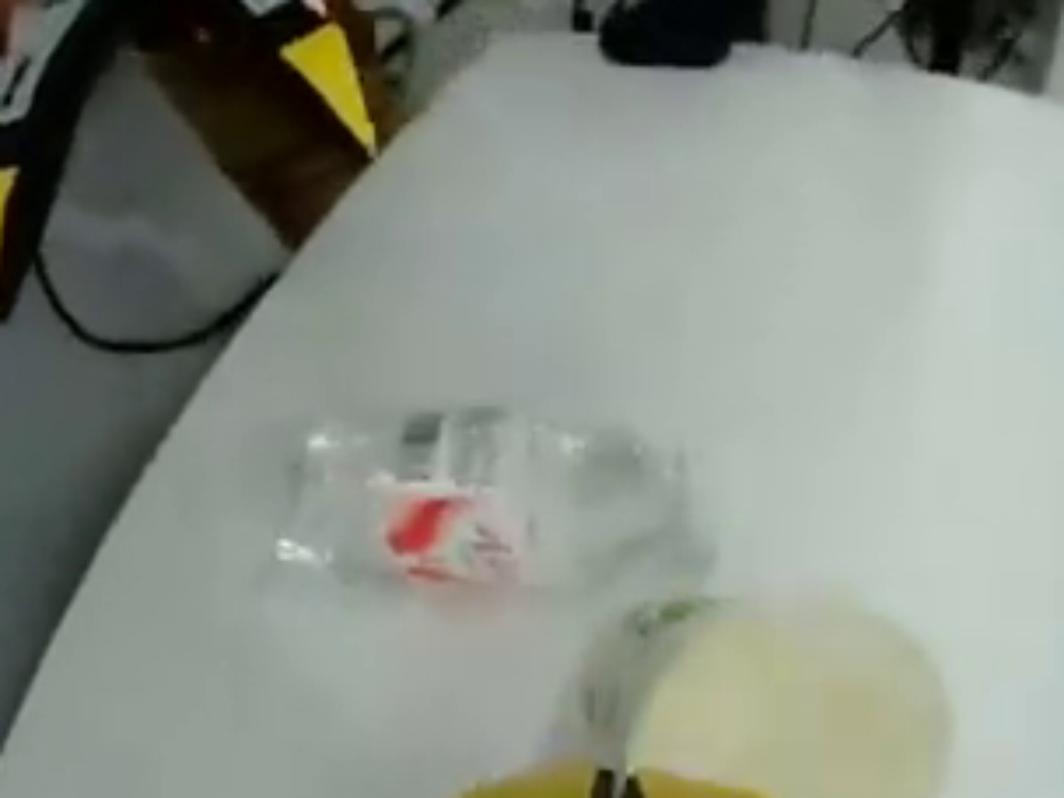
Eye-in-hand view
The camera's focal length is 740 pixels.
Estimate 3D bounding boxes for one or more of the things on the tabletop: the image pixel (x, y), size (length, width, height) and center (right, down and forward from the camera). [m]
- clear plastic bottle: [481, 495]; [0.159, 0.076, 0.054]; [-0.025, 0.030, 0.262] m

